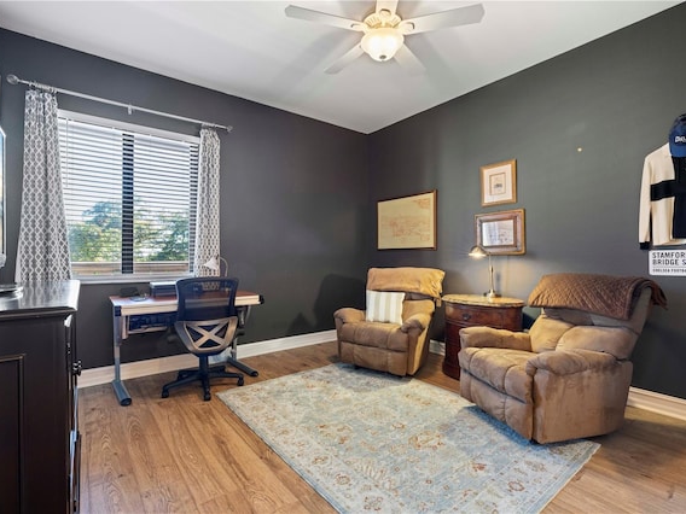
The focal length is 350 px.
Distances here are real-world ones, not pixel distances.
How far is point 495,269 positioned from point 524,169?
3.27 feet

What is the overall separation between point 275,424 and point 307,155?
10.4ft

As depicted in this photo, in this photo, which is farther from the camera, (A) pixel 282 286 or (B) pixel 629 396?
(A) pixel 282 286

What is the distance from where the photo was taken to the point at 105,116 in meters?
3.14

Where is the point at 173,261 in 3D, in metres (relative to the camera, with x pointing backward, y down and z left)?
(-3.51, 0.04, 1.68)

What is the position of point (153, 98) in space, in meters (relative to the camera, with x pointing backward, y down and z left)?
(-3.37, -1.51, 1.79)

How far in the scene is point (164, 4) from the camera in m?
2.44

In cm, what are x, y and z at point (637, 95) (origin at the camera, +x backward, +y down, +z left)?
(-257, -122, -222)

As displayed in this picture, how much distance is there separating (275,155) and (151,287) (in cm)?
200

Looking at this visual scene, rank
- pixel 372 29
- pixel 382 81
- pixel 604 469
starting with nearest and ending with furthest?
pixel 604 469, pixel 372 29, pixel 382 81

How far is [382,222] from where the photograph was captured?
474 centimetres

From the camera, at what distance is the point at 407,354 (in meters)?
3.06

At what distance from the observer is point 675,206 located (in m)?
2.36

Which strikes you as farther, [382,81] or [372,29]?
[382,81]

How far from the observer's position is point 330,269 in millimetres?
4604

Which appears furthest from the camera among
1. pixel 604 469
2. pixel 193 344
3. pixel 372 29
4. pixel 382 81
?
pixel 382 81

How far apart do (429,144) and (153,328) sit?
3.49m

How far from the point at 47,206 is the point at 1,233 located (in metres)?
0.97

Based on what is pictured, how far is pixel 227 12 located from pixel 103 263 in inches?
91.4

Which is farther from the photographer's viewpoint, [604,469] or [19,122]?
[19,122]

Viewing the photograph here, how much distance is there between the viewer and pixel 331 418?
7.91ft

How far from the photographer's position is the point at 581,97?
2871 millimetres

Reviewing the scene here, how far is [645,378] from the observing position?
254cm
